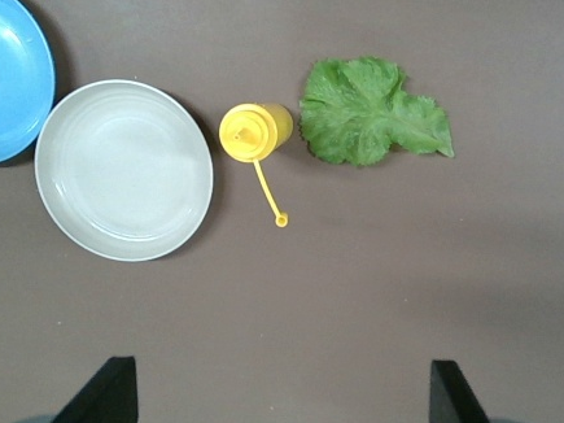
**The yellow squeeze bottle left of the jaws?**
yes

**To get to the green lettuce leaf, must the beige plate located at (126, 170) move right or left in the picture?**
right

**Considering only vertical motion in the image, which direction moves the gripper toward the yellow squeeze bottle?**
up

